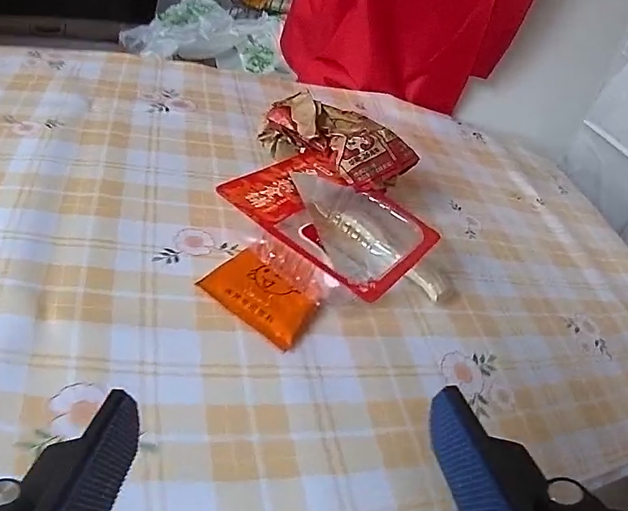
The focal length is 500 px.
Distance of the spot at <174, 102> from the lens? Answer: 20.8 in
Distance of the spot at <531, 361> from the lens? Answer: 15.7 in
Distance of the spot at <564, 269> from the lens? Answer: 21.5 in
Distance of the spot at <112, 283> from the lens? Answer: 12.3 in
Distance of the spot at <77, 83> from the lens? Answer: 19.7 in
